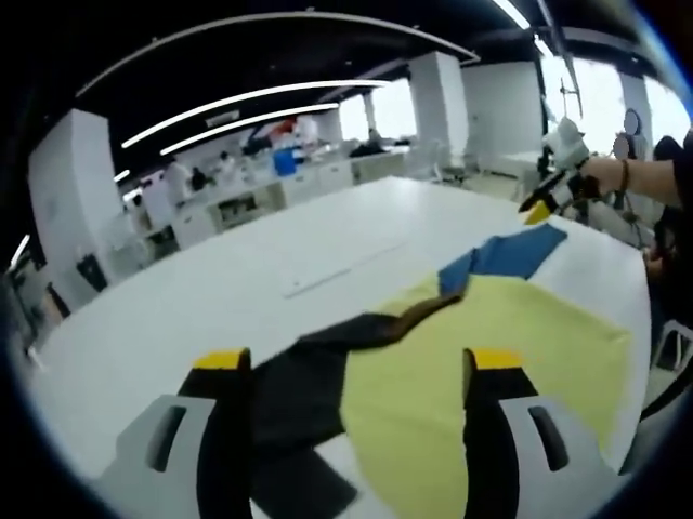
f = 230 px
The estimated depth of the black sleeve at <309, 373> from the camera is 24 centimeters.
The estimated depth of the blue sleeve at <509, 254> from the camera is 37 centimeters.
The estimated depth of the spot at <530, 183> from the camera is 146 centimeters.
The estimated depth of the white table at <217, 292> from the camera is 44 centimeters.
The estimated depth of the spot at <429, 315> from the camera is 30 centimeters.
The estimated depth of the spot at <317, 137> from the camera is 569 centimeters.
